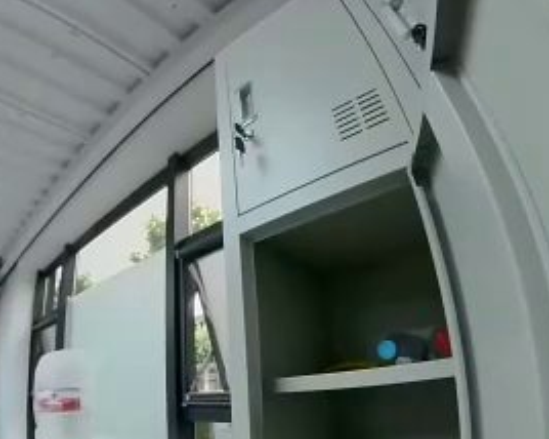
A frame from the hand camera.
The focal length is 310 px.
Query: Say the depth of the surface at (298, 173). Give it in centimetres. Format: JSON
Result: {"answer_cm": 44.1}
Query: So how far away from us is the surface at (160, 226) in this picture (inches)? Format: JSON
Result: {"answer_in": 77.9}
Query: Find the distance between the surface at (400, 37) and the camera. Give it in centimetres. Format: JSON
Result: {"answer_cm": 43.3}
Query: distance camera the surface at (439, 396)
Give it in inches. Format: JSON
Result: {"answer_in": 21.7}
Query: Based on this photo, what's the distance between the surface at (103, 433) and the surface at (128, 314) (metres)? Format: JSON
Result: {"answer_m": 0.880}
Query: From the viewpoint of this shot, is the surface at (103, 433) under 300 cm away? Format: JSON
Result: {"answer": true}
